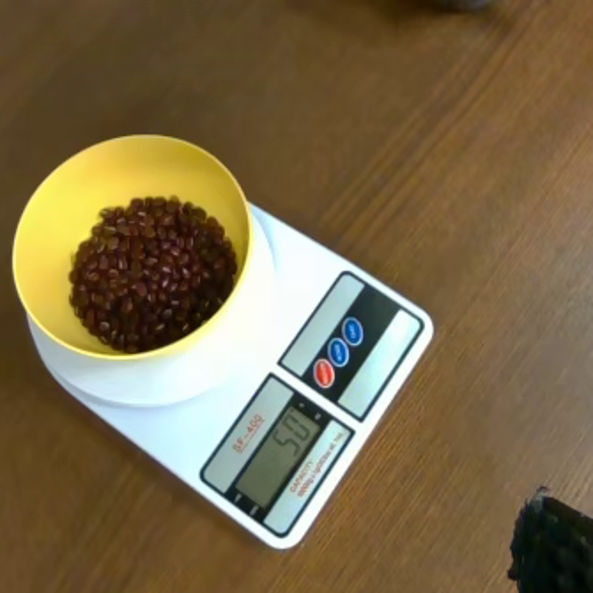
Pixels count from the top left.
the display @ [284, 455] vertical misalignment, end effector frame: down 12.7cm
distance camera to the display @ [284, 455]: 30.7cm
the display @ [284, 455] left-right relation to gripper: right
